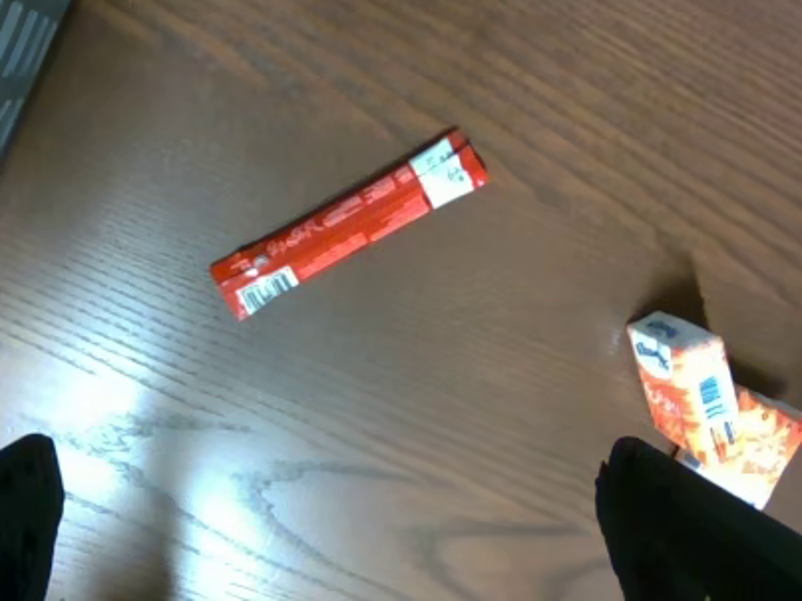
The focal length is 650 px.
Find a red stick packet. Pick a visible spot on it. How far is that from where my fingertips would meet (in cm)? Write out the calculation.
Where the fingertips would meet: pixel (318, 471), depth ≈ 9.5 cm
Red stick packet: pixel (442, 172), depth ≈ 35.3 cm
Forward = object depth - fingertip depth = 35.3 - 9.5 = 25.8 cm
Right of the fingertips ≈ 6.5 cm
Down from the fingertips ≈ -7.2 cm
Distance = sqrt(forward^2 + right^2 + down^2) = sqrt(25.8^2 + 6.5^2 + (-7.2)^2) = 27.6 cm
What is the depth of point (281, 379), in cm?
37.3
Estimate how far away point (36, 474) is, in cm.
9.2
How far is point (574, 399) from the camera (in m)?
0.395
